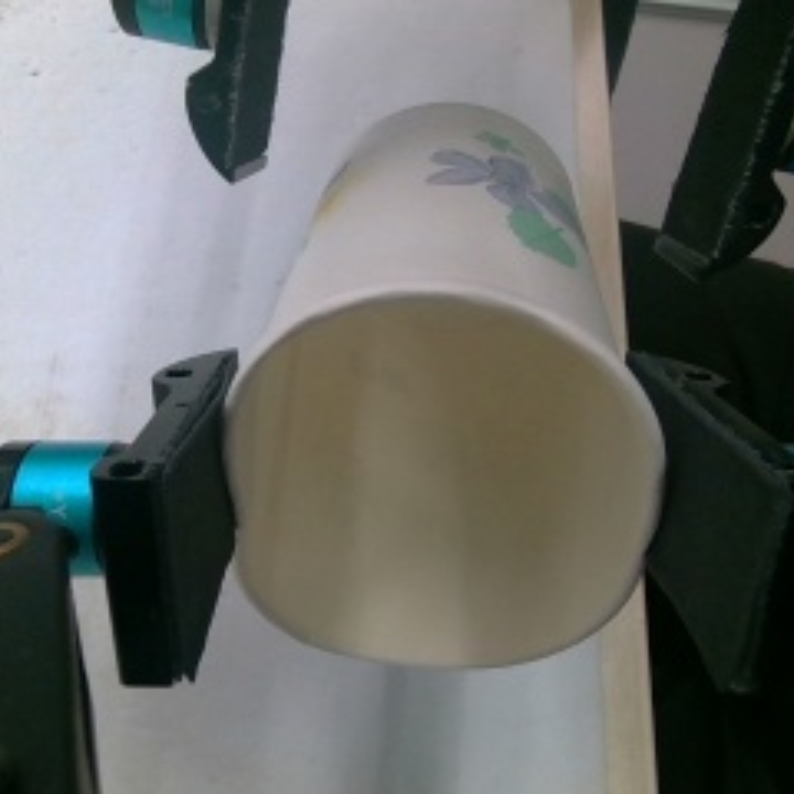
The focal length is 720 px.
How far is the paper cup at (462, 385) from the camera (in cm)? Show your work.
Real span ≈ 4.2 cm
Endpoints: (236, 385), (636, 385)
Apparent span = 636 − 236 = 400 px
Depth = focal length × real span / apparent span = 720 × 4.2 / 400 = 7.6 cm
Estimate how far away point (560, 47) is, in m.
0.262
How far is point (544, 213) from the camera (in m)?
0.091
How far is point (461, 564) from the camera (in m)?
0.085
